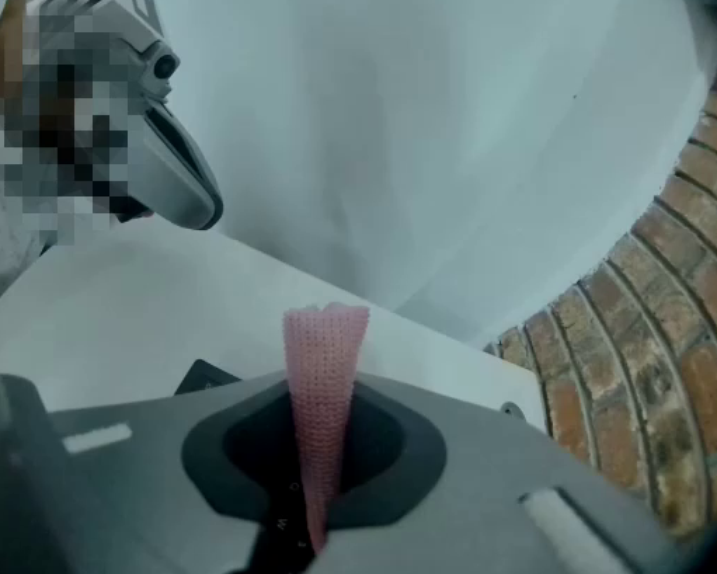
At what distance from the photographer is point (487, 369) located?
0.24 m

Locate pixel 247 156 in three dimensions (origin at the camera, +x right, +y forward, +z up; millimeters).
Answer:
(-188, 295, 228)

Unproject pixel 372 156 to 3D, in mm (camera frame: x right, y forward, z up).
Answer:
(24, 261, 178)

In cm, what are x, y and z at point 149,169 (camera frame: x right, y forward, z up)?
(-9.4, 5.9, 5.3)

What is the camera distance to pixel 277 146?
277 mm

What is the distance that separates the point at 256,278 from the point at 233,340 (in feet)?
0.20

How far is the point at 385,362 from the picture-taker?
183mm

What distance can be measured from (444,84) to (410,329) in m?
0.28

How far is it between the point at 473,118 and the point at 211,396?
33.1 centimetres

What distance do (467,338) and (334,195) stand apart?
1.242 ft

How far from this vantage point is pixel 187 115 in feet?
0.85

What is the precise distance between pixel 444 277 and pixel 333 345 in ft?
1.00

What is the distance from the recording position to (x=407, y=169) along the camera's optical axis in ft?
0.84

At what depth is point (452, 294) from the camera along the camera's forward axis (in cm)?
35.8

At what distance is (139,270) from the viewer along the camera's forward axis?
4.78 inches

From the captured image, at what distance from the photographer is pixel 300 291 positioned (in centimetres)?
18.8

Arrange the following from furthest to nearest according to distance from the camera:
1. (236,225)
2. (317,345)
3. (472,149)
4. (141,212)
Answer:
(236,225) > (472,149) > (141,212) > (317,345)

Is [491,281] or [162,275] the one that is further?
[491,281]

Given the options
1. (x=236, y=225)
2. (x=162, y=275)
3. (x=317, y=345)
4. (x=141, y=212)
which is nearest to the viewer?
(x=317, y=345)

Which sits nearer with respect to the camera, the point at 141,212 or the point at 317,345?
the point at 317,345

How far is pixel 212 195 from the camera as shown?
9.4 centimetres

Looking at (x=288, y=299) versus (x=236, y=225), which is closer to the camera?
(x=288, y=299)

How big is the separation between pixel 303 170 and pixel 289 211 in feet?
0.26
